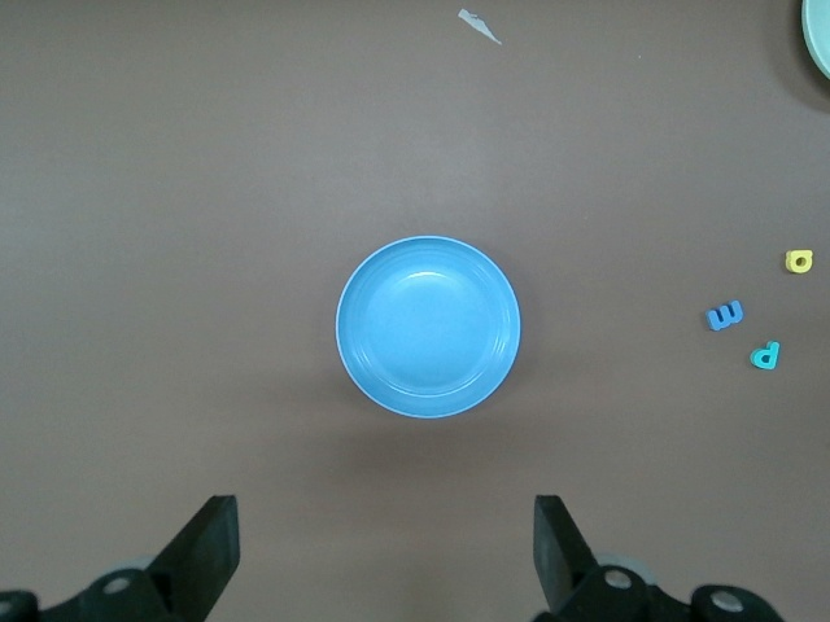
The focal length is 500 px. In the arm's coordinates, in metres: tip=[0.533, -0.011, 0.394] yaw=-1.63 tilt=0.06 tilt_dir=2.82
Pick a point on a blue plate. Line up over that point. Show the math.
Blue plate: pixel (428, 327)
Going straight down, the gripper lands at: (415, 321)
Error right in the picture ≈ 0.014 m
Error up in the picture ≈ -0.007 m
Picture right, in the arm's axes = (cos(yaw), sin(yaw)) = (cos(-1.63), sin(-1.63)) = (-0.059, -0.998)
Picture up, in the arm's axes = (-sin(yaw), cos(yaw)) = (0.998, -0.059)
Move = error right × picture right + error up × picture up = 0.014 × (-0.059, -0.998) + (-0.007) × (0.998, -0.059) = (-0.008, -0.014) m
Target = tip + move = (0.533, -0.011) + (-0.008, -0.014) = (0.525, -0.025) m
Distance to move = √((-0.008)² + (-0.014)²) = 0.016 m
Lined up already (within 0.02 m)? 0.016 < 0.02, so yes
